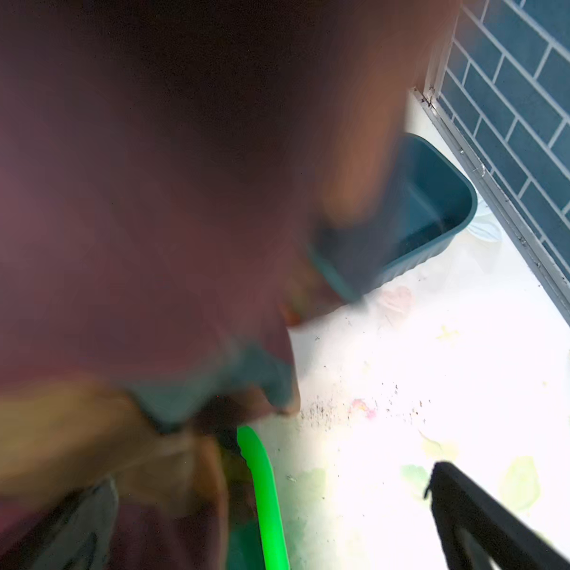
gripper tip distance to the teal tub near x=432, y=213: 43.7 cm.
